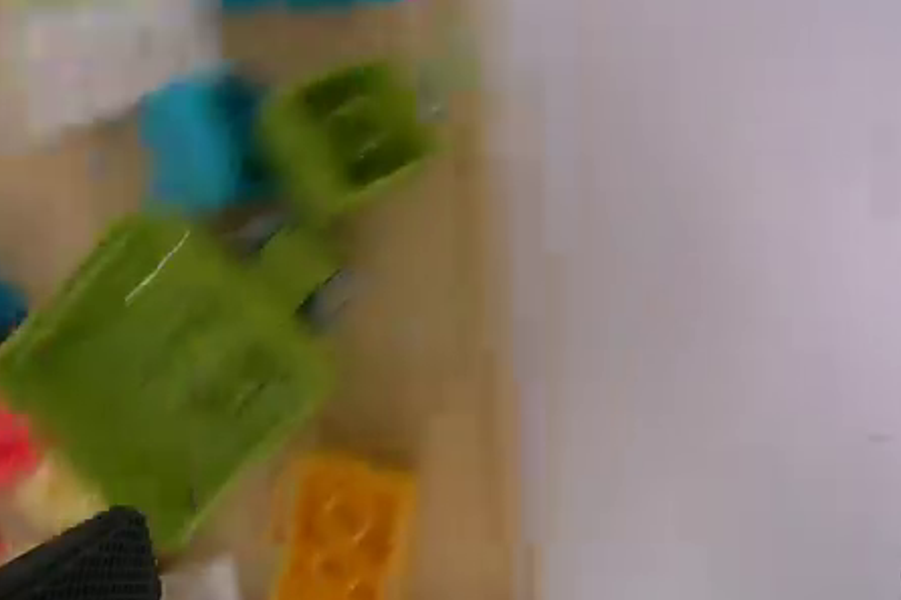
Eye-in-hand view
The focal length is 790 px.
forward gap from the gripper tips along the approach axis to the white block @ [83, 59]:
14.9 cm
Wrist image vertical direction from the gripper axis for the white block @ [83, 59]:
up
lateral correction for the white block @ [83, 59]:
left
